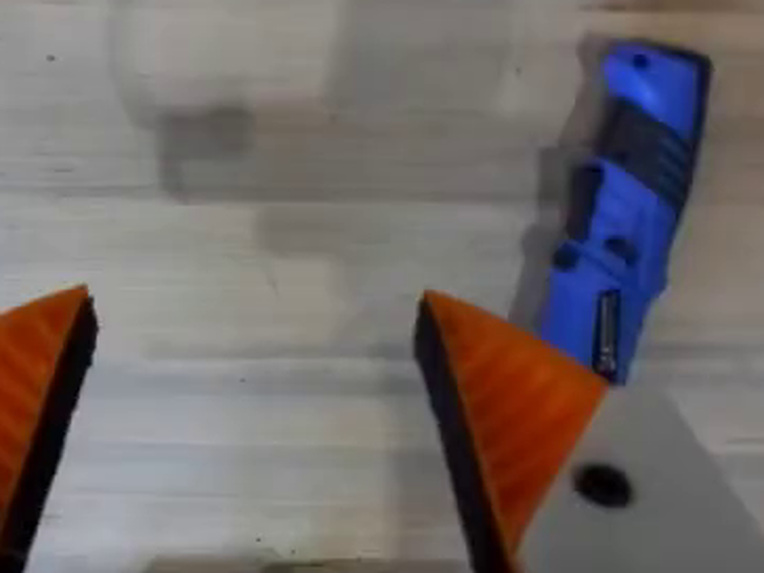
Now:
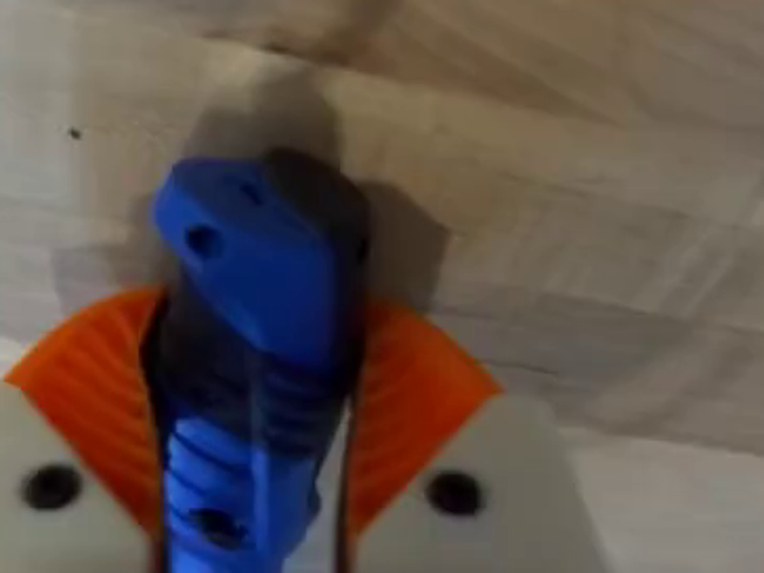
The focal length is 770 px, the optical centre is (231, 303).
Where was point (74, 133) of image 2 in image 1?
[495, 72]
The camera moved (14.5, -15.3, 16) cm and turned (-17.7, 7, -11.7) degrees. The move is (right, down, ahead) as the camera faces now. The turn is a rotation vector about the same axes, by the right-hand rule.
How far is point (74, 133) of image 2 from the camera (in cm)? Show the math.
Same point in image 1: (495, 72)
Lens distortion: small
Without the rotation = (495, 72) rotated by (17.7, -7, 11.7) degrees = (494, -146)
Disparity in x = 494 - 74 = 420 px
Pixels from centre = 494 - 231 = 263 px
Depth = (focal length * move right - pixels from centre * move ahead) / disparity = (770 * 14.5 - 263 * 16) / 420 = (11165 - 4208) / 420 = 6957 / 420 = 16.6 cm
